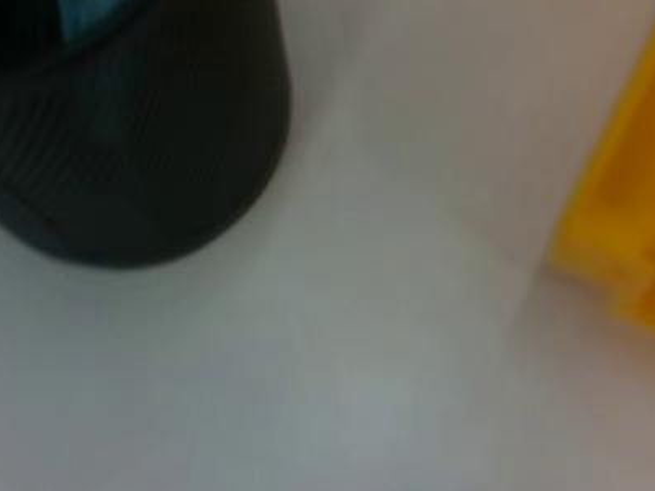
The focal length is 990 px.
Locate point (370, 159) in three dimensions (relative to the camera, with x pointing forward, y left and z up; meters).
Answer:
(0.230, -0.010, 0.020)

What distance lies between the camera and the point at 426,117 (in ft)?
0.759

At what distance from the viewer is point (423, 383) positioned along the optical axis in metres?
0.217

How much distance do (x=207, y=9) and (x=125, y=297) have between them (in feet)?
0.319

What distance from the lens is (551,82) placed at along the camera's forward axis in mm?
232

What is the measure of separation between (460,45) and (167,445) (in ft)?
0.375

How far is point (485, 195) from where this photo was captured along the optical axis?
0.743 ft

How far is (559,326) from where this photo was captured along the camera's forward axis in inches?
8.61

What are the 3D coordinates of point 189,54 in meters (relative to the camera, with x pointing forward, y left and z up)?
(0.149, 0.021, 0.029)

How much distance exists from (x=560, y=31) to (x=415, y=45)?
0.034m

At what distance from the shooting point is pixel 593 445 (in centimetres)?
21.2

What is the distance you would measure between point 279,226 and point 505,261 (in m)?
0.051

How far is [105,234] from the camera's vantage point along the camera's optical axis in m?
0.200

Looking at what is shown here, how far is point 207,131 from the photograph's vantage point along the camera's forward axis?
6.98 inches

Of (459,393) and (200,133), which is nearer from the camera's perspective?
(200,133)

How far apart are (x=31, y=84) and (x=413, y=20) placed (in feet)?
0.418

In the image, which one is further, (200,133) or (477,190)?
(477,190)

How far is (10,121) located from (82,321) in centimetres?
9.3

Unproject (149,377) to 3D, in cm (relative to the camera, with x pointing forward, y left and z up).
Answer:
(22.0, 4.0, -3.0)

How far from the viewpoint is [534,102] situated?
9.10 inches

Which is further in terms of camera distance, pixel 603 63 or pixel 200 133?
pixel 603 63
